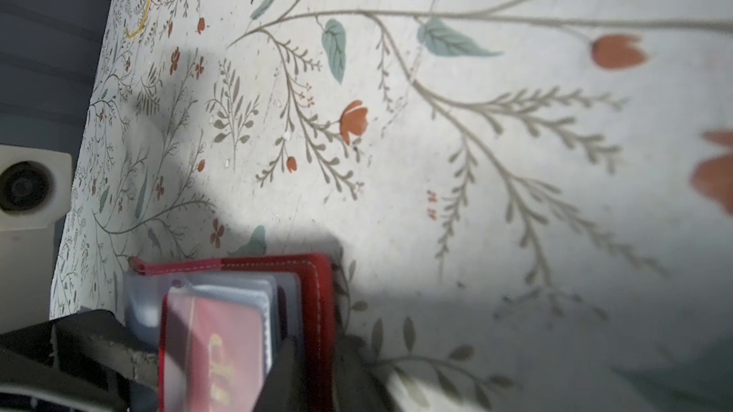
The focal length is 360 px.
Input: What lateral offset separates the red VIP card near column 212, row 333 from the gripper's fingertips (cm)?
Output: left by 3.1 cm
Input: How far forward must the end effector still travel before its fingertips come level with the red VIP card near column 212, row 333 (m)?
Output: roughly 0.006 m
